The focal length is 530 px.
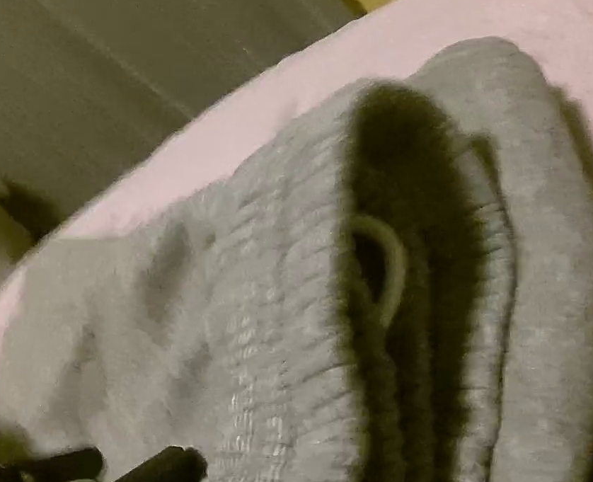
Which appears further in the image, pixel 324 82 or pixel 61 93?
pixel 61 93

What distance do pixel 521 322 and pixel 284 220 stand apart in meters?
0.06

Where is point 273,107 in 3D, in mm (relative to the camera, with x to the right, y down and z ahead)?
(-18, -99, 383)

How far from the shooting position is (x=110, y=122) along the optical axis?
4.355 ft

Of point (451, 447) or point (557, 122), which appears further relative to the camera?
point (557, 122)

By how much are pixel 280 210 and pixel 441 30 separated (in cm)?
21.4

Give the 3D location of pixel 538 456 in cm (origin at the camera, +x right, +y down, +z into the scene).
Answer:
(5.1, 4.4, 9.5)

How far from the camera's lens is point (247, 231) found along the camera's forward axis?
0.459 feet

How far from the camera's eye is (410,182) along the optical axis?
0.457 feet

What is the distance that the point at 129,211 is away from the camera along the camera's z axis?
0.47 meters

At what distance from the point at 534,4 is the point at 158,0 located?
1.00m

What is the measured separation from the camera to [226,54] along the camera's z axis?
1.15 m

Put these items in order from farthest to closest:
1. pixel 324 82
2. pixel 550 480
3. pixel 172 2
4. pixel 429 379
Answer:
pixel 172 2 > pixel 324 82 > pixel 429 379 > pixel 550 480

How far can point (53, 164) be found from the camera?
1.47 meters

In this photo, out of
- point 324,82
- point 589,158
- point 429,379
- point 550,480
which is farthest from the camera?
point 324,82

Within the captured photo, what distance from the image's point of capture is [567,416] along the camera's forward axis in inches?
3.77

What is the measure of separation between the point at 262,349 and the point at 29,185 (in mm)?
1694

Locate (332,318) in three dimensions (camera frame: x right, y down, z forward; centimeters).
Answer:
(0.8, 1.6, 11.0)

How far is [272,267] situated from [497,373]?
6.0 cm

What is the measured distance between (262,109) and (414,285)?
297 millimetres

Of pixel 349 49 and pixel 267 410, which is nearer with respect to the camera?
pixel 267 410

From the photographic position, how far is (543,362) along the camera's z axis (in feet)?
0.34

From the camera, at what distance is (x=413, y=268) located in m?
0.13
